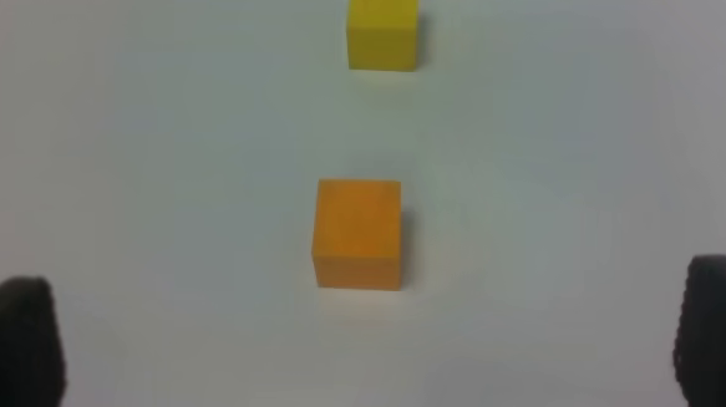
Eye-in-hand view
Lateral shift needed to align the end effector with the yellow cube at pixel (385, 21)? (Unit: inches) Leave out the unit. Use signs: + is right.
1.1
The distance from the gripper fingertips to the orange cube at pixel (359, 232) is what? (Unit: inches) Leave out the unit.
9.1
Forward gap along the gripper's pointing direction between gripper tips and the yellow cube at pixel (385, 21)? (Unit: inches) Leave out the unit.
12.3
